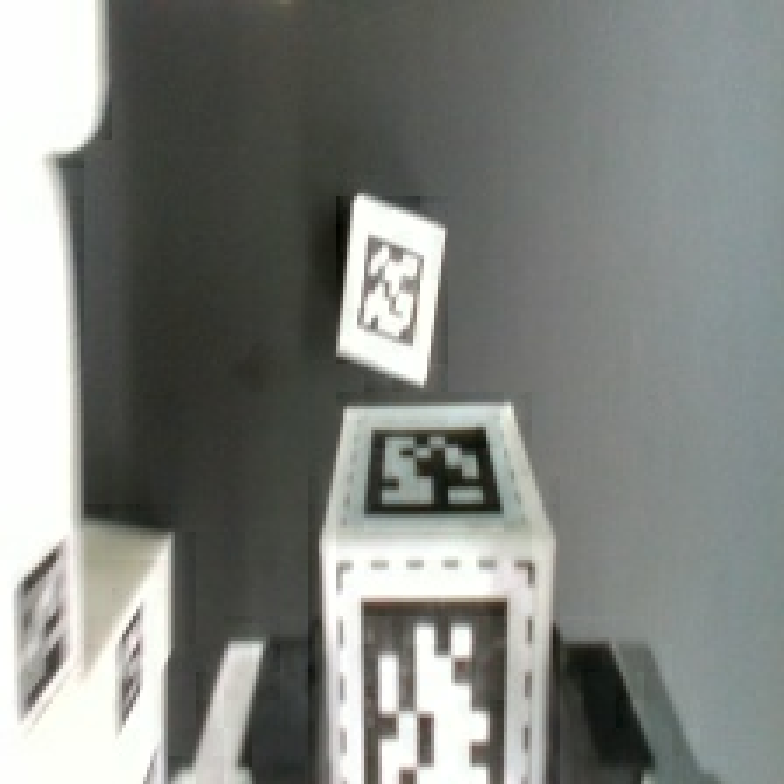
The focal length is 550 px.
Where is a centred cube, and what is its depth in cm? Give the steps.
Location: (393, 267)
Endpoints: (343, 285), (437, 295)
Span in the image = √((437 − 343)² + (295 − 285)²) = 95 px
Real span ≈ 3.2 cm
Depth = focal length × real span / span in the image = 550 × 3.2 / 95 = 18.5 cm
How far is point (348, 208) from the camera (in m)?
0.214
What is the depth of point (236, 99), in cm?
20.8
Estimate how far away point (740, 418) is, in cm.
22.8
